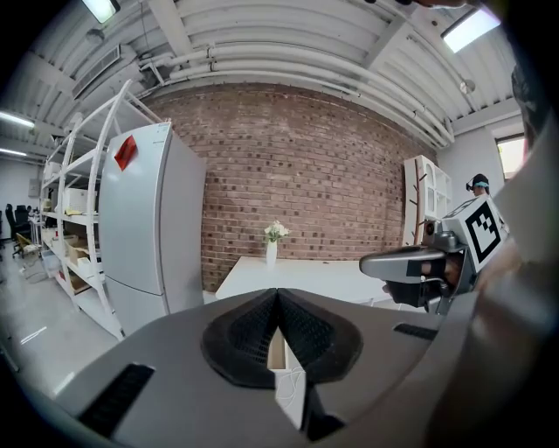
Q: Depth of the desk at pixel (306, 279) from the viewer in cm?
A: 78.8
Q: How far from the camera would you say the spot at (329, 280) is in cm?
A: 78.5
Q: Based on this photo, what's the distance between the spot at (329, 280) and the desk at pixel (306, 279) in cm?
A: 15.7
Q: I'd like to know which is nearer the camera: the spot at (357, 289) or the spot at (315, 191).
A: spot at (357, 289)
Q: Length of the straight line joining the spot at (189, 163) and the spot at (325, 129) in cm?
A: 125.2
